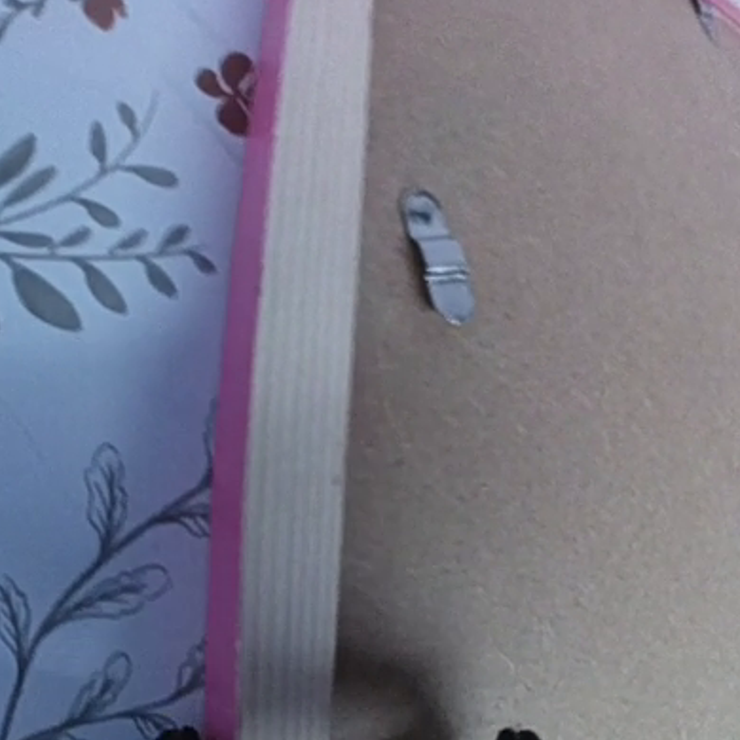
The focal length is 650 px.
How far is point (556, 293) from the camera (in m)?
0.127
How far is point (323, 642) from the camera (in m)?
0.093
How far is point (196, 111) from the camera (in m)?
0.101
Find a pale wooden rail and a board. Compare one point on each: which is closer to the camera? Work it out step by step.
Pale wooden rail: pixel (296, 463), depth ≈ 9.8 cm
Board: pixel (638, 482), depth ≈ 13.4 cm
Compare the depths: 9.8 < 13.4
Closer: pale wooden rail
